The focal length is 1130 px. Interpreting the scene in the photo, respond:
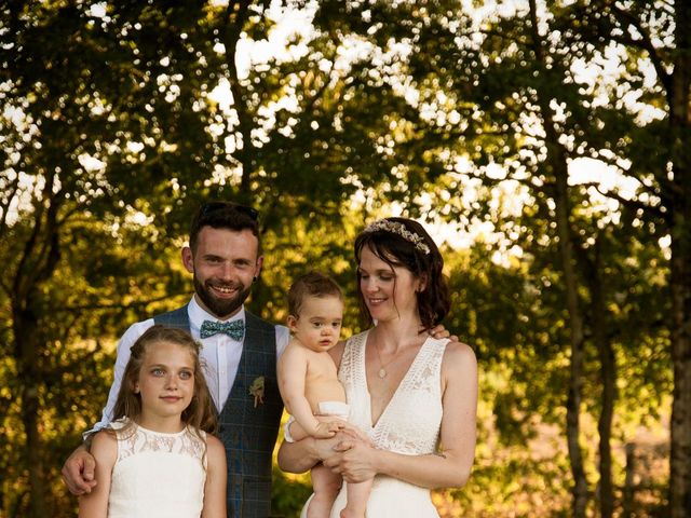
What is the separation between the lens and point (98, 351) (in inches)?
385

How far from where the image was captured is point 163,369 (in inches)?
140

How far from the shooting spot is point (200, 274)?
3854mm

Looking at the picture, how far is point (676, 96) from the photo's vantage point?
802 centimetres

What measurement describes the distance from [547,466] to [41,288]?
16.8ft

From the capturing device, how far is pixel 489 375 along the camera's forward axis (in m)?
10.8

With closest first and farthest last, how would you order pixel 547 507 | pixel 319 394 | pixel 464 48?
1. pixel 319 394
2. pixel 464 48
3. pixel 547 507

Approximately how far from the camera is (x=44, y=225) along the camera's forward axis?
10.3 meters

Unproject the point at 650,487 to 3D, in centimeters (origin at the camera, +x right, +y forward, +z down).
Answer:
(286, 1059, 214)

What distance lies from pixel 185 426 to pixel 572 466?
205 inches

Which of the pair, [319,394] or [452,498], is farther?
[452,498]

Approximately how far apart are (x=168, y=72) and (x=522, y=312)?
3.81m

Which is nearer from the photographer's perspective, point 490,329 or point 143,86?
point 143,86

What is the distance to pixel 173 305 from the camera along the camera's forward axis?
10.2 m

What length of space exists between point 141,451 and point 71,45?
180 inches

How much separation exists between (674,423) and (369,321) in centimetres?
465

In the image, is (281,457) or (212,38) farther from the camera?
(212,38)

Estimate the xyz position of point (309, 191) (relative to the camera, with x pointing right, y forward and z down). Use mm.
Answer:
(-252, 7887, -470)

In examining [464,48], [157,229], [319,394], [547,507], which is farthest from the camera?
[547,507]

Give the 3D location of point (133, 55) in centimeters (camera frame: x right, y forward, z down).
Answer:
(-136, 724, -130)

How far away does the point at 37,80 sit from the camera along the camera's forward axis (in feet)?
24.5

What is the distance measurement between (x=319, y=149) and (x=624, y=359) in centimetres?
408

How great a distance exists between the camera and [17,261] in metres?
10.3
